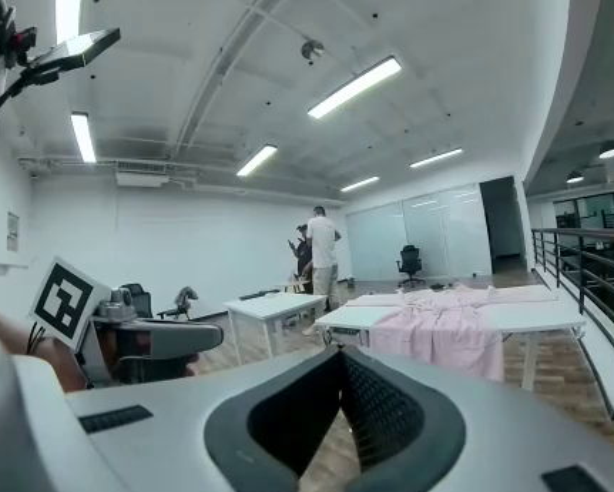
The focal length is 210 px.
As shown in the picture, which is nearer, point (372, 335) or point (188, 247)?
point (372, 335)

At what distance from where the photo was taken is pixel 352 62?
2222 mm

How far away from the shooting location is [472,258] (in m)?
4.02

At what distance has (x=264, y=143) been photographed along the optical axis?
4.14 meters

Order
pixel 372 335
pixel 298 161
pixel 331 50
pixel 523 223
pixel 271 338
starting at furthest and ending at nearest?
pixel 298 161
pixel 523 223
pixel 331 50
pixel 271 338
pixel 372 335

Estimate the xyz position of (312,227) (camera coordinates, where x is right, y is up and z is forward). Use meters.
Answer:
(0.077, 0.258, 2.983)

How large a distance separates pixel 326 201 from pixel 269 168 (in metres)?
1.75

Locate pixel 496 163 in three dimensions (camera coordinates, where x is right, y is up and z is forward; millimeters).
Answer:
(4352, 1961, 3632)

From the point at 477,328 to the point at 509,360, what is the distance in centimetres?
137.7

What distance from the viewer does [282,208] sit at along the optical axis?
5795 millimetres

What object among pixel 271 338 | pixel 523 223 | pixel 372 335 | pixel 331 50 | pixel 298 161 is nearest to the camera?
pixel 372 335

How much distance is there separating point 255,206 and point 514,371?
211.20 inches

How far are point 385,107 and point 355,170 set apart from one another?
2.46 m

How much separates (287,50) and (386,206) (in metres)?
4.31

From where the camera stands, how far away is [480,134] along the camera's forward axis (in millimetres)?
3503

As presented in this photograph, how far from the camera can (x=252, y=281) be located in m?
4.97

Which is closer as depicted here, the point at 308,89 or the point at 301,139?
the point at 308,89

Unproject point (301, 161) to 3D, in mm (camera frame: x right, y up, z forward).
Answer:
(-174, 2087, 5139)

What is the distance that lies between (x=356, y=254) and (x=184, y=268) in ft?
14.03

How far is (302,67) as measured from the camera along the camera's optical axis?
2351 mm

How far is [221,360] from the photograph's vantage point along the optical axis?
85.66 inches

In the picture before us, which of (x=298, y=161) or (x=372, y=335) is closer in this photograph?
(x=372, y=335)

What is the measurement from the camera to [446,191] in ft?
14.64
